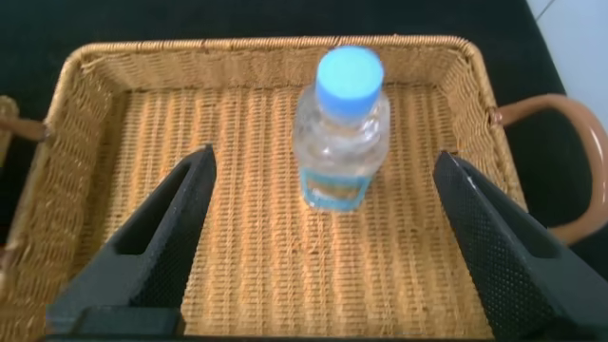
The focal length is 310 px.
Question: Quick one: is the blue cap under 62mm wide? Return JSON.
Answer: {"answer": true}

